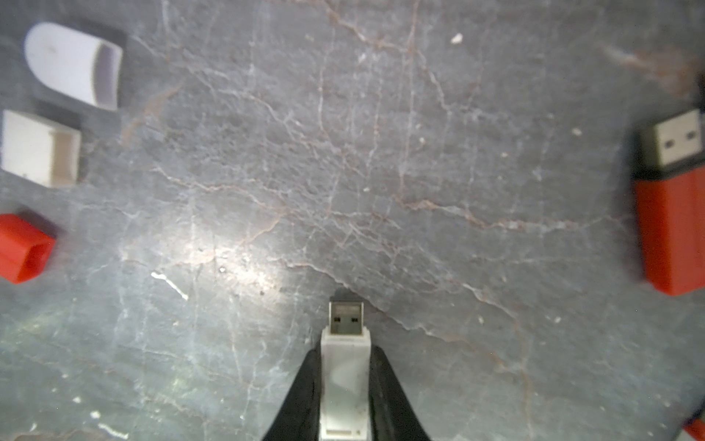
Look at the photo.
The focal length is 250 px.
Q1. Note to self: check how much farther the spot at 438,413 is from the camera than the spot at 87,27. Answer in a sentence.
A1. Relative to the spot at 87,27, the spot at 438,413 is further back by 2.6 centimetres.

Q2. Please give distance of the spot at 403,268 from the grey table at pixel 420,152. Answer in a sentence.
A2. The spot at 403,268 and the grey table at pixel 420,152 sit about 3.7 centimetres from each other.

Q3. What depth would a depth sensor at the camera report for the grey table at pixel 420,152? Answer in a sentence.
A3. The scene depth at the grey table at pixel 420,152 is 7.9 centimetres.

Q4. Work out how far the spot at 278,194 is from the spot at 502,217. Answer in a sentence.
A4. The estimated distance from the spot at 502,217 to the spot at 278,194 is 7.6 centimetres.

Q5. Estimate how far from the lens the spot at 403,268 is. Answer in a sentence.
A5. The estimated depth of the spot at 403,268 from the camera is 8.8 centimetres.

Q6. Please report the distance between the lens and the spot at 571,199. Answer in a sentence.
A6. Seen from the camera, the spot at 571,199 lies at a depth of 8.1 centimetres.

